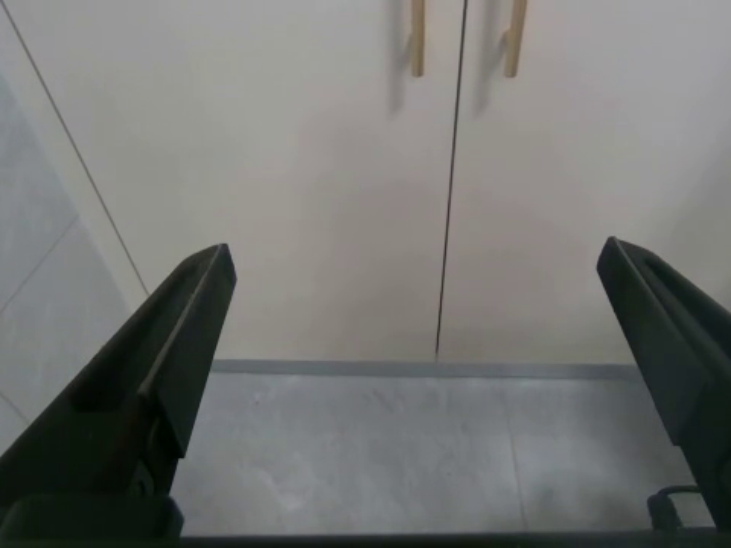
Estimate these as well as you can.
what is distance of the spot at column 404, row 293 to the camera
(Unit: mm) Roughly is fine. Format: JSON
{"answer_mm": 581}
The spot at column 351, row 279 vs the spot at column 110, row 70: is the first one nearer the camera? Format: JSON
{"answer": false}
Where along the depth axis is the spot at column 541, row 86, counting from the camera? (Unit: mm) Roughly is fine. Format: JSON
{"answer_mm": 410}
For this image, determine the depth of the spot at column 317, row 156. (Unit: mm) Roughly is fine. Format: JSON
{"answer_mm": 463}
